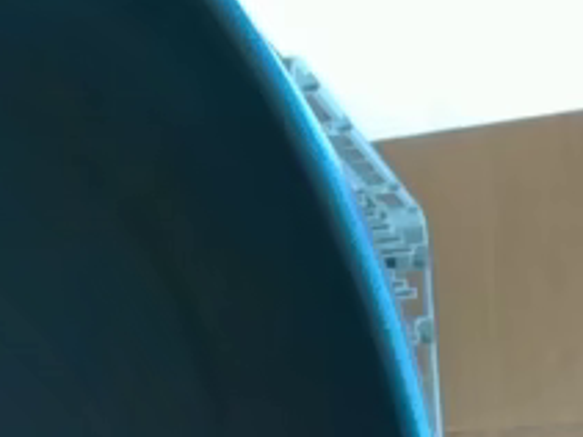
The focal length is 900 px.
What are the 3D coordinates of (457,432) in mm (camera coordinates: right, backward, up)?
(217, -1147, -278)

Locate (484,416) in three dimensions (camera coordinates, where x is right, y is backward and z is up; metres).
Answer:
(0.251, -1.138, -0.255)

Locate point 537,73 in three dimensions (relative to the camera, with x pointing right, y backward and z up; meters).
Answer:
(0.309, -1.094, 0.182)

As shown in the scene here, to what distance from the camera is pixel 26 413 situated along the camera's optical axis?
0.426ft

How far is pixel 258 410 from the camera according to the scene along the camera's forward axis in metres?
0.12

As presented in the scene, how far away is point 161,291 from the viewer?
0.12 metres

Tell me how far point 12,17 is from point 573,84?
1.10 meters

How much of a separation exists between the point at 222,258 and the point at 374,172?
2.840 feet

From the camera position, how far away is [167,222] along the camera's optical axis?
0.383ft

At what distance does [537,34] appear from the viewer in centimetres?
99.5

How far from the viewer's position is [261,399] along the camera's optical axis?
11.4cm

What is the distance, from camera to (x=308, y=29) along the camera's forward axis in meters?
0.96

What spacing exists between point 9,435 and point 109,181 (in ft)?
0.13

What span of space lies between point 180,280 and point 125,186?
1.4 centimetres

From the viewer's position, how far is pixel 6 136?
125mm

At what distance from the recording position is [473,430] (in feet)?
3.74

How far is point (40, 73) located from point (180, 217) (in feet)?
0.09
